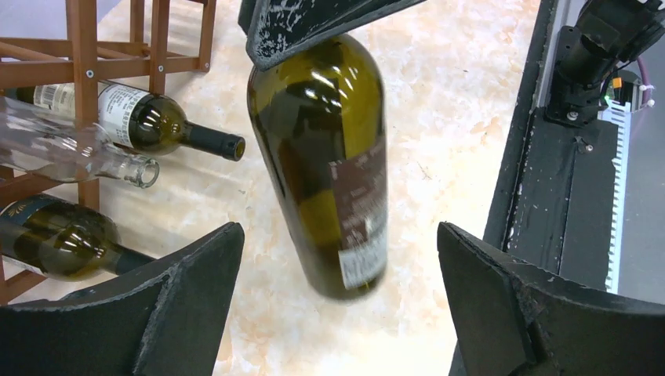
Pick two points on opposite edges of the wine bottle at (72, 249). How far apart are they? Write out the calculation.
Actual span ≈ 7.2 cm
Opposite edges: (62, 280), (86, 208)
Span in pixels = √((86 - 62)² + (280 - 208)²) = 76 px
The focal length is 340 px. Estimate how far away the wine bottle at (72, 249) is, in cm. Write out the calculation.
Depth = focal length · actual span / span in pixels = 340 · 7.2 / 76 = 32.2 cm
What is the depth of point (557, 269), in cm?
40.4
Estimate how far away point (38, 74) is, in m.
0.302
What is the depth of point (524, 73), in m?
0.537
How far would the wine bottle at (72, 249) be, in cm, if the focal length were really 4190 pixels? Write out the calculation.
Depth = focal length · actual span / span in pixels = 4190 · 7.2 / 76 = 396.9 cm
